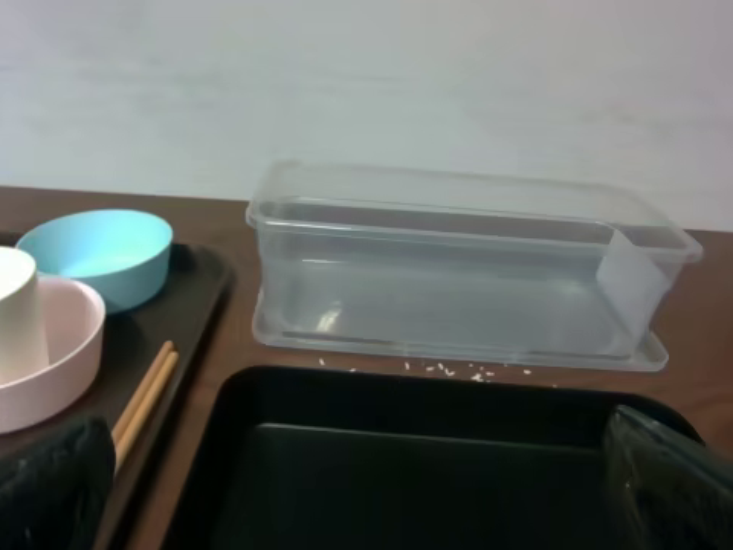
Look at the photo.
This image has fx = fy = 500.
**So how far away from us is the spot at pixel (237, 54) in this picture?**
20.8 in

**Need depth of the spot at pixel (672, 332) from the camera.**
17.4 in

**How far is the spot at pixel (713, 164) from me, looking through this camera?**
23.7 in

**If you stretched a string from the spot at pixel (672, 332) straight to the spot at pixel (425, 381), how long would it be?**
10.7 in

**How far into the scene is the spot at pixel (608, 245), counting from the camera?**
16.3 in

**Straight-line distance, the spot at pixel (240, 34) to the spot at pixel (237, 177)?**
6.4 in

**Which sits further from the lens, the spot at pixel (425, 381) or the spot at pixel (237, 177)?**
The spot at pixel (237, 177)

**Range to the spot at pixel (240, 34)?**
20.4 in

